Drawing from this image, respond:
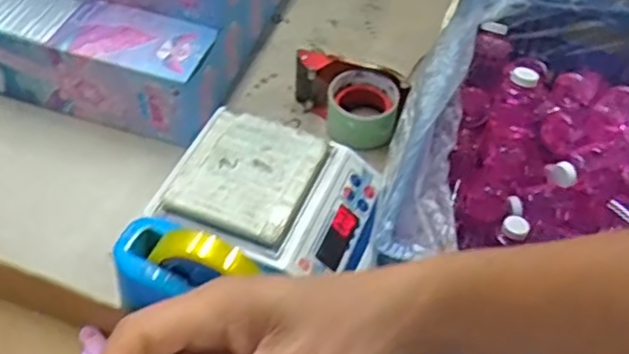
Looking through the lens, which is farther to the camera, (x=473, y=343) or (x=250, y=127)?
(x=250, y=127)

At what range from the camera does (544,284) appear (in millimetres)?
297

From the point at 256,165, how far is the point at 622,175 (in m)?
0.521

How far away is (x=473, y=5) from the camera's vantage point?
0.849 m

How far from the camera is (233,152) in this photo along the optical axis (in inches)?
27.24

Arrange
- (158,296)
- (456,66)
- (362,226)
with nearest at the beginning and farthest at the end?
(158,296) → (362,226) → (456,66)

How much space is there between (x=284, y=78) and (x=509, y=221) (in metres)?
0.350

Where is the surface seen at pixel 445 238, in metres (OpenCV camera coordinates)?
(0.129, 0.060, 0.659)

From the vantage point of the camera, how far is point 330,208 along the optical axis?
27.17 inches

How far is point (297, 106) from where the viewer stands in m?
0.851

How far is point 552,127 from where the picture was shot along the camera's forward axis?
0.925 m

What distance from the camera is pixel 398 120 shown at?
78.6cm

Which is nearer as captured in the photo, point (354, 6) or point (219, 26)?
point (219, 26)

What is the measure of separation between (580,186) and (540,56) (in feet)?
0.671

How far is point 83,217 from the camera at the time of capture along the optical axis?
0.719 m

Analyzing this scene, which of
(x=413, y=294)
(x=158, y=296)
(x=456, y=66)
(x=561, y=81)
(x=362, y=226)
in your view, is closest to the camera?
(x=413, y=294)

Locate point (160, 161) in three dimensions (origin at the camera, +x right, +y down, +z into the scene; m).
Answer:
(-0.179, -0.018, 0.781)

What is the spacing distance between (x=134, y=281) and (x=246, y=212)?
12.5 cm

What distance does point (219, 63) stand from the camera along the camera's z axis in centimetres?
78.5

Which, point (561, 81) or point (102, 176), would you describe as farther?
point (561, 81)

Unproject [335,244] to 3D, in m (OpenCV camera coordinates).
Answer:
(0.022, 0.068, 0.676)

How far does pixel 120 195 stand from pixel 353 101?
30.1 cm

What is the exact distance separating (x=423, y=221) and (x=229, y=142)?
8.51 inches
